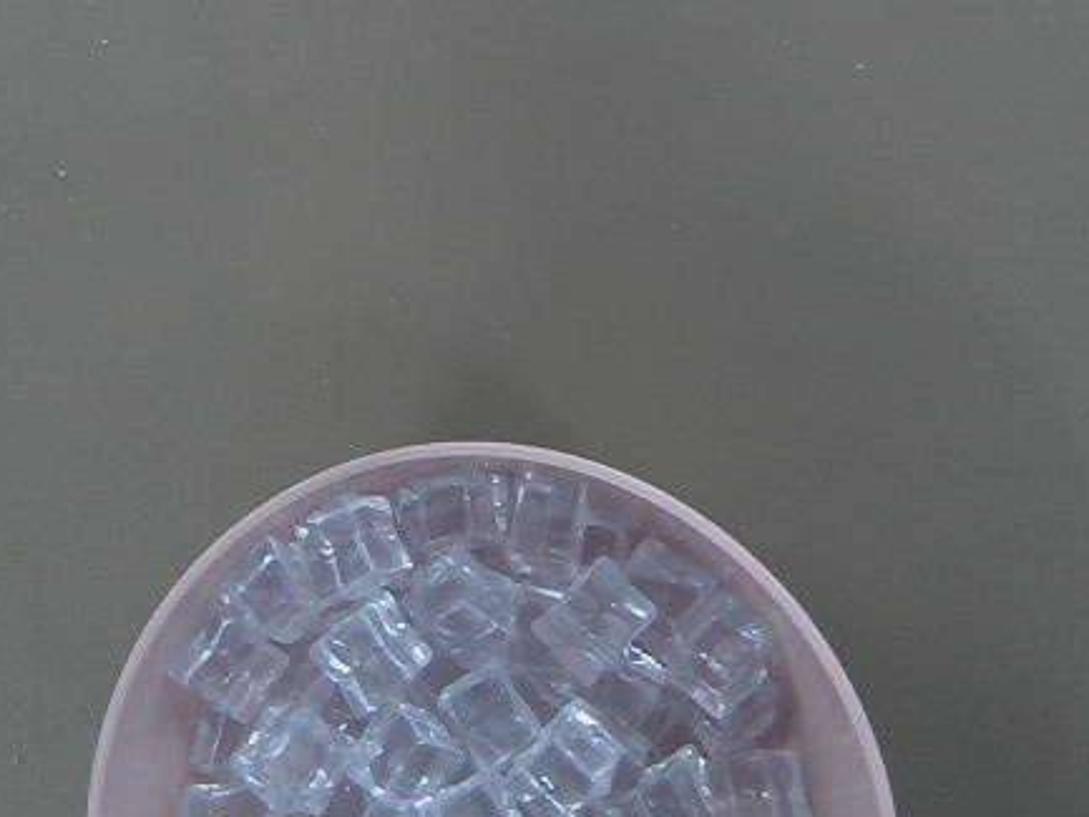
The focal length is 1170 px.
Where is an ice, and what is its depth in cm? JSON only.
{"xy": [602, 614], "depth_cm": 31.7}
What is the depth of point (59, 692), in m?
0.398
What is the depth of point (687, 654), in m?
0.318
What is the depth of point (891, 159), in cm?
37.5
